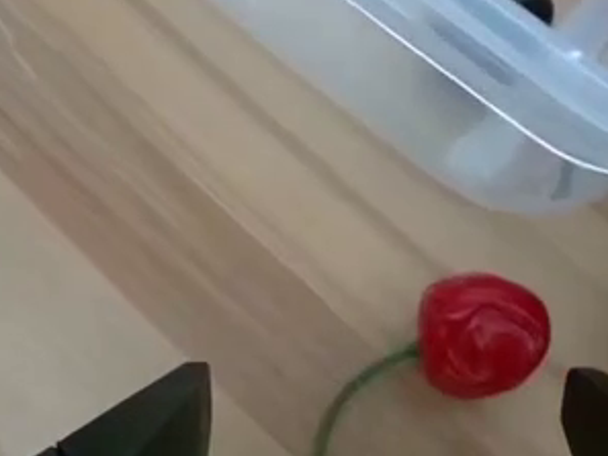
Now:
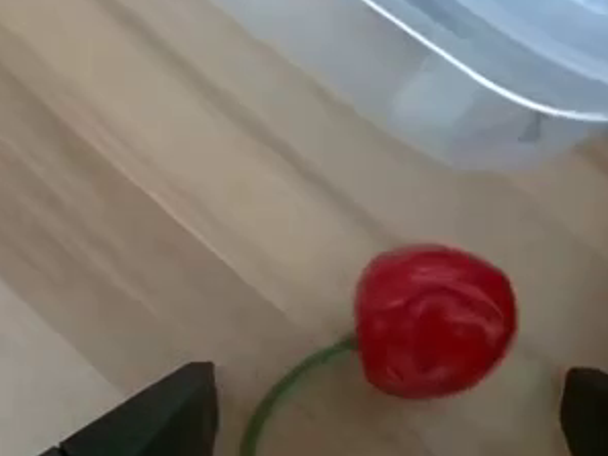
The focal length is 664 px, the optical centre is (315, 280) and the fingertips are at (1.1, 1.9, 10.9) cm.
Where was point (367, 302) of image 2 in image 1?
[432, 314]
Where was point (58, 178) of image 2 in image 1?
[164, 206]
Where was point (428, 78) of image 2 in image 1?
[477, 134]
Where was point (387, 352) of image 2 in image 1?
[447, 357]
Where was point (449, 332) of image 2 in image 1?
[498, 341]
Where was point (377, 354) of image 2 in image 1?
[438, 358]
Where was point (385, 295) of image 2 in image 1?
[447, 309]
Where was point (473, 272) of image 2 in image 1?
[516, 294]
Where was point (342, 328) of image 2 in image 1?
[401, 338]
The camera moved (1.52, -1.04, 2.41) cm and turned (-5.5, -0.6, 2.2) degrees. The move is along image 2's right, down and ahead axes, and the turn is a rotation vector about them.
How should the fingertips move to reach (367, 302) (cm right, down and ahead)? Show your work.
Same point in image 1: (432, 314)
Lens distortion: small
With the camera's turn undone = (432, 314) rotated by (5.5, 0.6, -2.2) degrees = (439, 246)
Shift in x = 439 − 367 = 72 px
Pixels from centre = 439 − 315 = 124 px
Depth = (focal length × move right − pixels from centre × move ahead) ÷ shift = (664 × 1.52 − 124 × 2.41) ÷ 72 = (1009.28 − 298.84) ÷ 72 = 710.44 ÷ 72 = 9.9 cm
Right of the camera = (x − centre x) × depth ÷ focal length = (367 − 315) × 9.9 ÷ 664 = 0.8 cm
Down from the camera = (y − centre y) × depth ÷ focal length = (302 − 280) × 9.9 ÷ 664 = 0.3 cm
From the fingertips = (right, down, depth) − fingertips = (0.8, 0.3, 9.9) − (1.1, 1.9, 10.9) = (-0.3, -1.6, -1.0) cm
Between the fingers? maybe
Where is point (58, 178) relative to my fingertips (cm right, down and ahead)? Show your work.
Same point in image 1: (164, 206)
Lens distortion: small
With the camera's turn undone = (164, 206) rotated by (5.5, 0.6, -2.2) degrees = (165, 147)
Shift in x = 165 − 58 = 107 px
Pixels from centre = 165 − 315 = -150 px
Depth = (focal length × move right − pixels from centre × move ahead) ÷ shift = (664 × 1.52 − (-150) × 2.41) ÷ 107 = (1009.28 − (-361.5)) ÷ 107 = 1370.78 ÷ 107 = 12.8 cm
Right of the camera = (x − centre x) × depth ÷ focal length = (58 − 315) × 12.8 ÷ 664 = -5.0 cm
Down from the camera = (y − centre y) × depth ÷ focal length = (178 − 280) × 12.8 ÷ 664 = -2.0 cm
From the fingertips = (right, down, depth) − fingertips = (-5.0, -2.0, 12.8) − (1.1, 1.9, 10.9) = (-6.1, -3.9, 1.9) cm
Between the fingers? no
